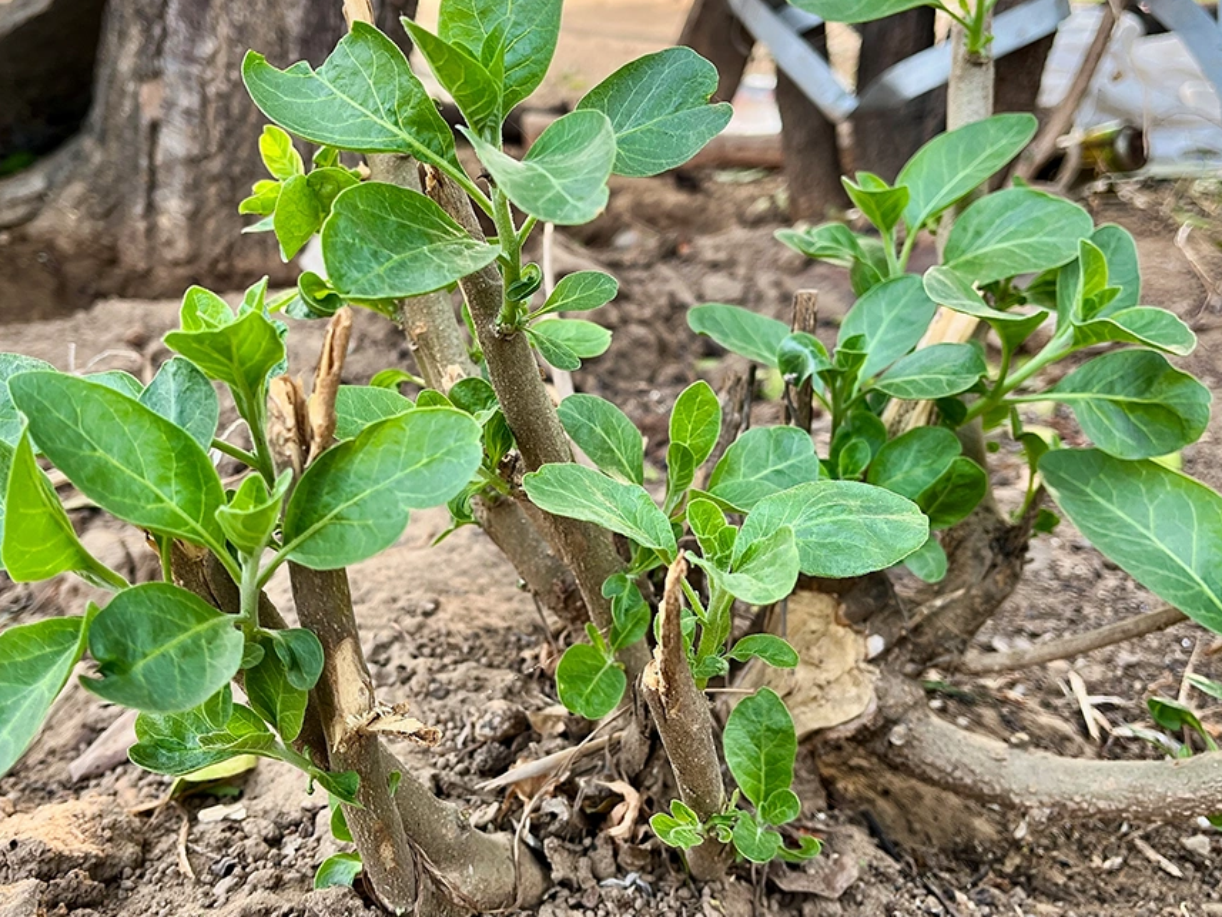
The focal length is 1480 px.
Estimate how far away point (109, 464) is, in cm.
38.6
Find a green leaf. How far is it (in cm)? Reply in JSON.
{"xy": [1168, 536], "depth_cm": 56.4}
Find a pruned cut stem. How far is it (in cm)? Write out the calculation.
Pixel: (341, 710)
Endpoints: (275, 381), (444, 910)
Size in the image = sqrt((444 - 275)^2 + (910 - 381)^2) = 555 px
Real size ≈ 18.3 cm
Depth = focal length * real size / size in the image = 1480 * 18.3 / 555 = 48.8 cm
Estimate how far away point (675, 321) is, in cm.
118.0
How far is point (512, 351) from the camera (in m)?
0.460
